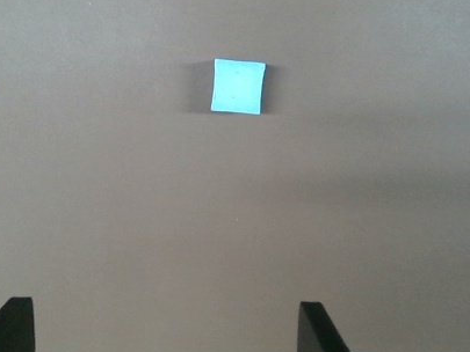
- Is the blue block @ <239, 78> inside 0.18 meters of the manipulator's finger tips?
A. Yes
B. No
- B.
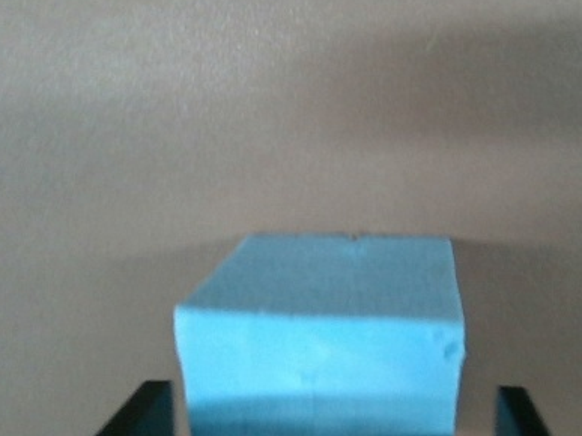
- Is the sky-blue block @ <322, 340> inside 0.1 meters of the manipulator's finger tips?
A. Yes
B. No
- A.
